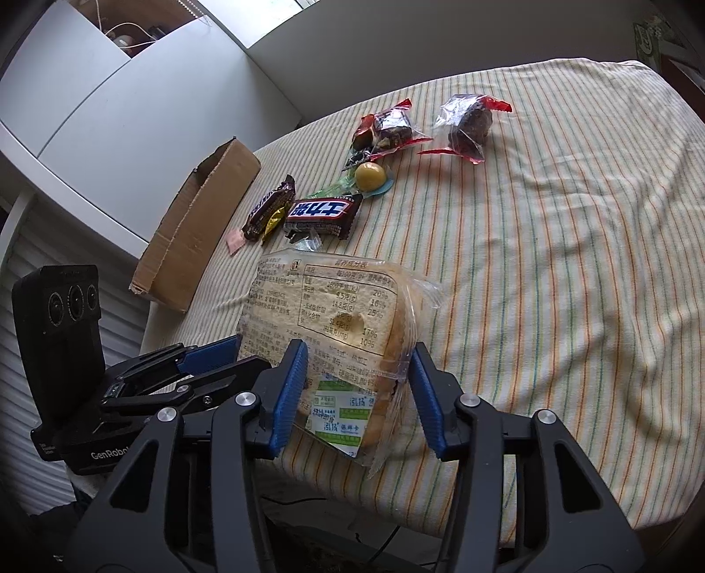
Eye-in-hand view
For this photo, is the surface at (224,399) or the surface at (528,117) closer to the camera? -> surface at (224,399)
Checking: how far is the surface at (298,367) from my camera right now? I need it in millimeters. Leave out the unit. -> 101
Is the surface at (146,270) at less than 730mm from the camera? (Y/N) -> Y
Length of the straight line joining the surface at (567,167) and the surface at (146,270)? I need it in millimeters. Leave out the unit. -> 547
